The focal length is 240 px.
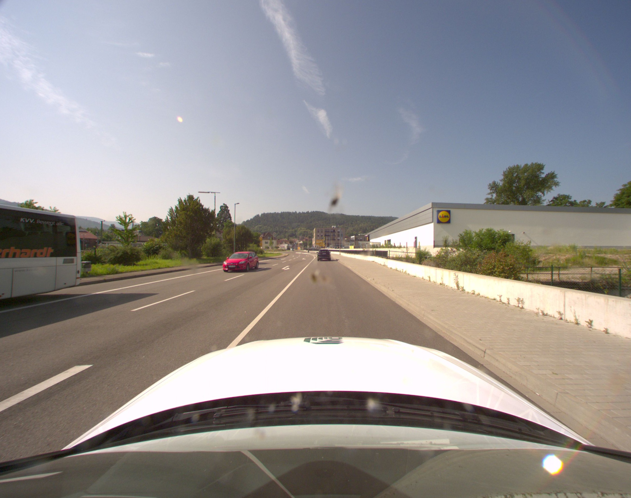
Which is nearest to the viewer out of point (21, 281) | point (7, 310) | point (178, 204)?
point (7, 310)

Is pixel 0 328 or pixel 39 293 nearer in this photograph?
pixel 0 328

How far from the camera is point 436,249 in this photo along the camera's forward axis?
35119 millimetres

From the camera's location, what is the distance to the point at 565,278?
15119mm

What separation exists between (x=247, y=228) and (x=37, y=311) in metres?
36.1

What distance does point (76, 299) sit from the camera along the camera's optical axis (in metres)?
7.99

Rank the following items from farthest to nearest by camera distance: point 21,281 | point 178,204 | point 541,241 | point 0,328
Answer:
point 541,241 → point 178,204 → point 21,281 → point 0,328

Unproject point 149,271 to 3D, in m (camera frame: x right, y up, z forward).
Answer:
(-12.26, -1.73, 16.97)

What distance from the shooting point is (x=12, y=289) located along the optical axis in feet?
22.7

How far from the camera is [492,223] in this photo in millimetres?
35203

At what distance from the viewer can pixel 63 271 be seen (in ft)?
27.1

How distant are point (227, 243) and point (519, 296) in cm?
4329

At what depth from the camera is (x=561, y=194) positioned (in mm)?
65797

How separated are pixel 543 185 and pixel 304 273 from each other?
86899 millimetres

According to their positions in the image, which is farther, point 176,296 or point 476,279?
point 176,296

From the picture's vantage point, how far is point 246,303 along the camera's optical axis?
6.90 meters

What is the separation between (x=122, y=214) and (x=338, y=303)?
105 ft

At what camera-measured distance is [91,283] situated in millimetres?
11784

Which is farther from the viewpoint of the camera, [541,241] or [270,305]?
[541,241]

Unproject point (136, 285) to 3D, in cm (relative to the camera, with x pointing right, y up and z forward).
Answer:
(-864, -176, 1110)

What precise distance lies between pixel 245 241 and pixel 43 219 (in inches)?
1490

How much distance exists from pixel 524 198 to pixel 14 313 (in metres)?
98.5

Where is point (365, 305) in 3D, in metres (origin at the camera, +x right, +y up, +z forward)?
(1.25, -1.58, 6.57)
